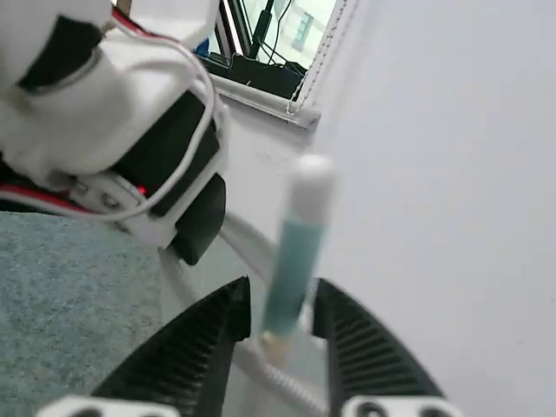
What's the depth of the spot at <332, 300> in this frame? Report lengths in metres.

0.114 m

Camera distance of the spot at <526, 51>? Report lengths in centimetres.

42.1 cm

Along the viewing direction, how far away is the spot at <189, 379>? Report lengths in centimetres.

8.3 cm

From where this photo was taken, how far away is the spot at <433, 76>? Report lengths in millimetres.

488 mm

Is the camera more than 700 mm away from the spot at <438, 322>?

no

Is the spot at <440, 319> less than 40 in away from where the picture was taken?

yes

